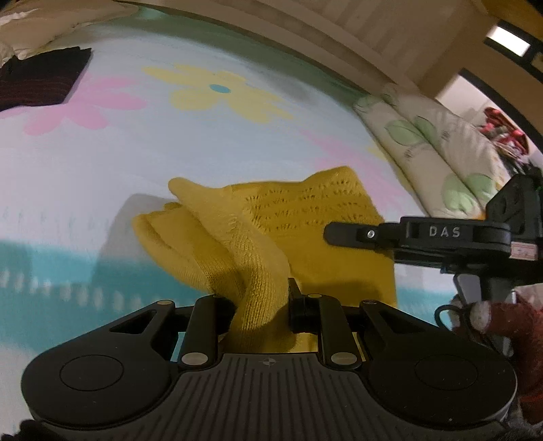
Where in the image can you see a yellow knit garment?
[305, 217]

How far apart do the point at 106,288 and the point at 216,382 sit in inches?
7.01

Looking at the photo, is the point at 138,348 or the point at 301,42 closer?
the point at 138,348

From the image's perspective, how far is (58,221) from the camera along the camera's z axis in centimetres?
18.0

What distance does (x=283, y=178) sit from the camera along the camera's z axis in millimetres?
387

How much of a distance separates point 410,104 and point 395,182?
0.324 metres

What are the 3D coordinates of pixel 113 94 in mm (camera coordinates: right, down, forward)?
(-271, -228, 323)

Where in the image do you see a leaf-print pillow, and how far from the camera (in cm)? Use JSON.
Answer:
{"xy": [441, 149], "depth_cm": 58.5}

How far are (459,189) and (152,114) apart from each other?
718mm

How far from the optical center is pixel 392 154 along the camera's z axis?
27.65 inches

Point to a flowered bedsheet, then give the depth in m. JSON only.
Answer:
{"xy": [204, 136], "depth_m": 0.364}

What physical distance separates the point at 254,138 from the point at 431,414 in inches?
17.32

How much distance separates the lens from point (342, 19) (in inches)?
31.07

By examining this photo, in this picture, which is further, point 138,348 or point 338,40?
point 338,40

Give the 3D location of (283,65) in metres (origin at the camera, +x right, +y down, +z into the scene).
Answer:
(0.044, -0.606, 0.798)

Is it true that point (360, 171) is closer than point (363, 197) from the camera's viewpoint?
No

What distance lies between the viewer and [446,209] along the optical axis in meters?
0.548

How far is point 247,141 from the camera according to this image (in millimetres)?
407

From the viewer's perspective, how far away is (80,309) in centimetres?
15.4

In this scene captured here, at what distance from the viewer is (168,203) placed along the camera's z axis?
0.262m
